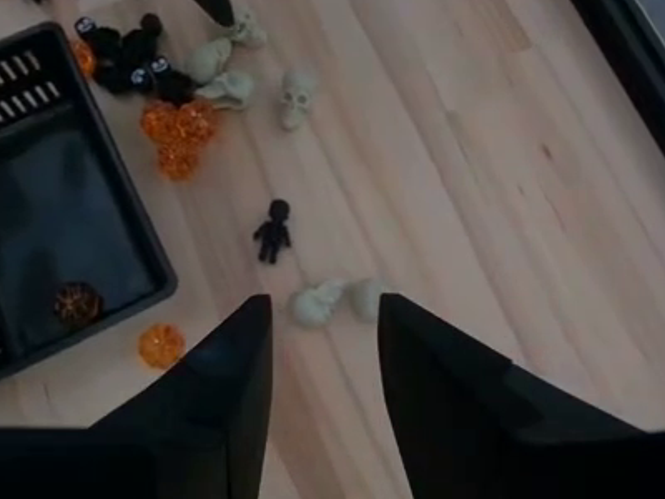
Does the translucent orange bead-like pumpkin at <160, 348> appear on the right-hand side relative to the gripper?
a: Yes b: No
b: No

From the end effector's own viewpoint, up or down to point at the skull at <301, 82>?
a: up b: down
a: up

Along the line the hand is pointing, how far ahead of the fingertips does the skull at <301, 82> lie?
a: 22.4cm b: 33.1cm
a: 22.4cm

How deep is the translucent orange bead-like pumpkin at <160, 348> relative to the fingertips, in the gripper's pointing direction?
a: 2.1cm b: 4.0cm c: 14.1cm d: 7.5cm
c: 14.1cm

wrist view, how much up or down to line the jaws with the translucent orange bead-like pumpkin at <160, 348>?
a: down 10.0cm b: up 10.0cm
a: down 10.0cm

